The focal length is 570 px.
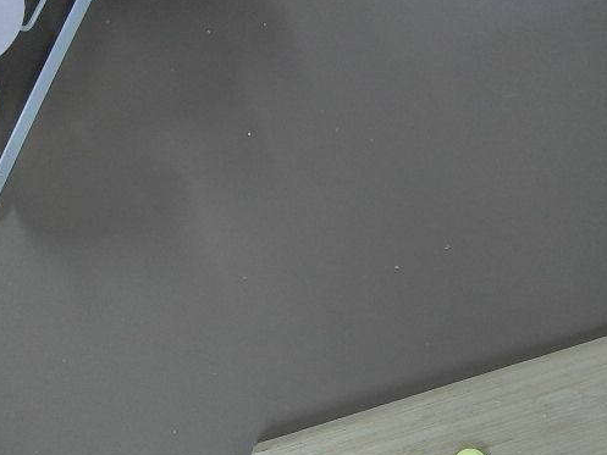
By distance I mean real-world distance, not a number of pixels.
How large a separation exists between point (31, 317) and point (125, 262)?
73 mm

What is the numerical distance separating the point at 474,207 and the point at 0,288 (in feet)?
1.063

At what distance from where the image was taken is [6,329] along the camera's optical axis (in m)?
0.388

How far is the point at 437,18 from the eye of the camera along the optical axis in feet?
1.272

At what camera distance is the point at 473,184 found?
0.376m

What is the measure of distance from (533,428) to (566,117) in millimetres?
203

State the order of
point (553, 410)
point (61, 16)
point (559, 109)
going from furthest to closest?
point (61, 16)
point (559, 109)
point (553, 410)

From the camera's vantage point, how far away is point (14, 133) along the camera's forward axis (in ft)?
1.287

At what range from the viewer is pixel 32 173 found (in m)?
0.396

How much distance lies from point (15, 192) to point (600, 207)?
0.395m

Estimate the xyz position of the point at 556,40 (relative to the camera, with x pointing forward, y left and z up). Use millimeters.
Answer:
(381, -171, 127)

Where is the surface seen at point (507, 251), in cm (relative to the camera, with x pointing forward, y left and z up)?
(37.1, -13.4, -1.6)

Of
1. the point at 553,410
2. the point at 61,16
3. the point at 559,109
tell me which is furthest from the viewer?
the point at 61,16

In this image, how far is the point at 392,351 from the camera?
369 mm

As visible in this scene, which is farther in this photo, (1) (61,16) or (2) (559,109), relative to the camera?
(1) (61,16)

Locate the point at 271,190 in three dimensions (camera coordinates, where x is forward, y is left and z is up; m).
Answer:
(0.384, 0.021, 0.025)

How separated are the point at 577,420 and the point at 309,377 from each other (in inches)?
6.56

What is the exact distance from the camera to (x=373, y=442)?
0.349 metres

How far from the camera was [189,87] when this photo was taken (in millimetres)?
395

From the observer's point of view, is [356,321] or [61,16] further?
[61,16]

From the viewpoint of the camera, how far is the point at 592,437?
340 millimetres

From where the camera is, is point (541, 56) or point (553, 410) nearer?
point (553, 410)

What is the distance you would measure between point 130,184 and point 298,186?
0.378 ft
